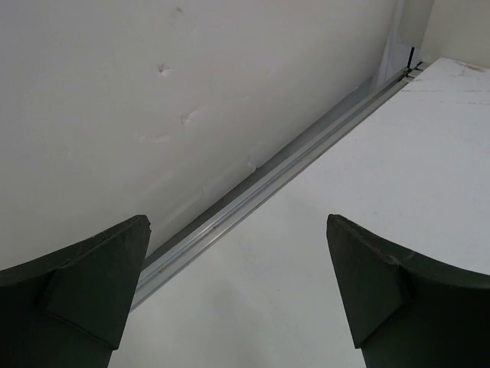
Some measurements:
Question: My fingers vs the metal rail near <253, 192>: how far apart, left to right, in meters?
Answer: Best guess: 0.014 m to the right.

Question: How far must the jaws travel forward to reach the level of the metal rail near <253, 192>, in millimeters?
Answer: About 166 mm.

